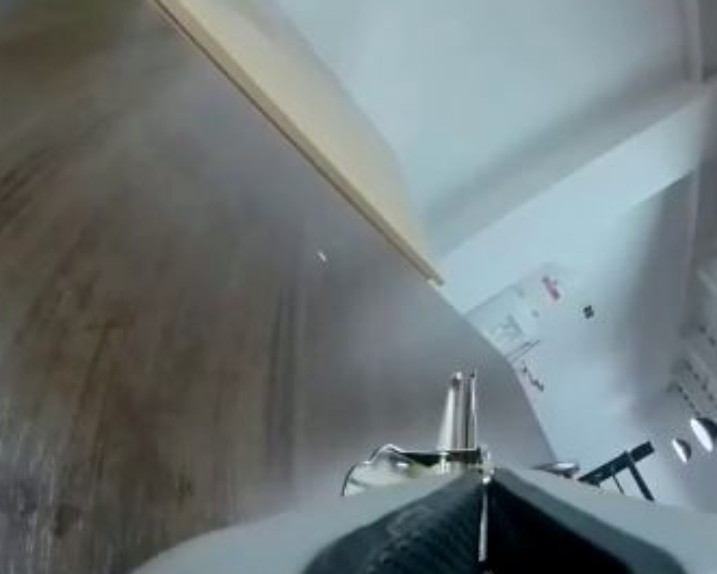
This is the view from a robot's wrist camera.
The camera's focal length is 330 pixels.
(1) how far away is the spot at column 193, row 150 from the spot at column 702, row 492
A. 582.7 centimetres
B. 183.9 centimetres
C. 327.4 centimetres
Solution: A
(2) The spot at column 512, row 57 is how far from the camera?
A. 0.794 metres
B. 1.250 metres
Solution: B
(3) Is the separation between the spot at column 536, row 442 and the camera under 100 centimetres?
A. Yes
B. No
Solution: A
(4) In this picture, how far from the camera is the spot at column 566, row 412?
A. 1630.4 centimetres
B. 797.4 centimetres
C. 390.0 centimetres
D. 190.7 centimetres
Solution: C
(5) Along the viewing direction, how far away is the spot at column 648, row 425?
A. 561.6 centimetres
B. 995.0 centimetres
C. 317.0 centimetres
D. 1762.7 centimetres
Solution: C
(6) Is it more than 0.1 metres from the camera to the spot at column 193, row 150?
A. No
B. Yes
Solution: B
